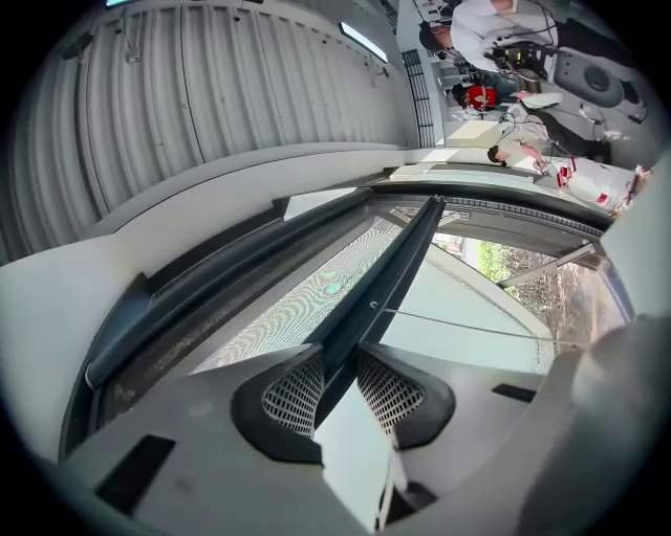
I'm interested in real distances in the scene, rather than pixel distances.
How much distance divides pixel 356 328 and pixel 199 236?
1002 mm

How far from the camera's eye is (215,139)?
77.4cm

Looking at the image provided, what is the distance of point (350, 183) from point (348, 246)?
1.356 meters

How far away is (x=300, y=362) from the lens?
0.257ft

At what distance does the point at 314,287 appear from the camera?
36.3 centimetres

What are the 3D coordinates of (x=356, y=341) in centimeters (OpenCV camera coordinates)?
(1.5, 5.7, 11.3)

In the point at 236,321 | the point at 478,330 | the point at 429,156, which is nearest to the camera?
the point at 236,321

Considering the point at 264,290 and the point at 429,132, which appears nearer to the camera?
the point at 264,290

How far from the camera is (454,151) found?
181.2 cm

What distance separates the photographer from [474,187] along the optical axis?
1.037 feet

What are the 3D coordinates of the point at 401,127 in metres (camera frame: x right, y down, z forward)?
(1.363, -3.035, 2.626)

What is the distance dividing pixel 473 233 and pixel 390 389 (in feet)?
1.626

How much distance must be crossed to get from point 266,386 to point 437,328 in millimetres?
380

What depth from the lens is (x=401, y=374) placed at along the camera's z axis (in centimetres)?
6.6

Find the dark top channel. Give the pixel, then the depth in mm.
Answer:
[210, 283], 219 mm

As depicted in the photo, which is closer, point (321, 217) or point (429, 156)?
point (321, 217)

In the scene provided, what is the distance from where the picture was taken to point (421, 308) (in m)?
0.349

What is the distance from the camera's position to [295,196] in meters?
0.808

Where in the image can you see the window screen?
[304, 304]
